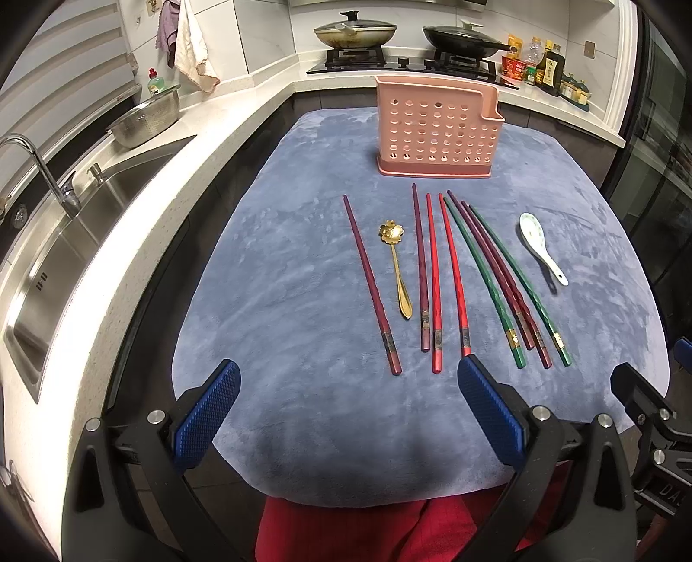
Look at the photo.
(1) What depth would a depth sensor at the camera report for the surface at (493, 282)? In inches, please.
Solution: Approx. 10.2 inches.
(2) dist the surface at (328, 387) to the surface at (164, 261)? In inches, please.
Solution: Approx. 10.5 inches.
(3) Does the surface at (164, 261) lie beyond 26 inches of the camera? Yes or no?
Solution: No.
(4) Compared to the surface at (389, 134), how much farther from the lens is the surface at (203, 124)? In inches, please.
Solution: Approx. 6.6 inches.
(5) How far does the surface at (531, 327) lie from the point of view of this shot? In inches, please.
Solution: Approx. 8.7 inches.
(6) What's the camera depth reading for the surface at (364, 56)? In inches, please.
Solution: Approx. 30.4 inches.
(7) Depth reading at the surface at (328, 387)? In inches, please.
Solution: Approx. 8.6 inches.
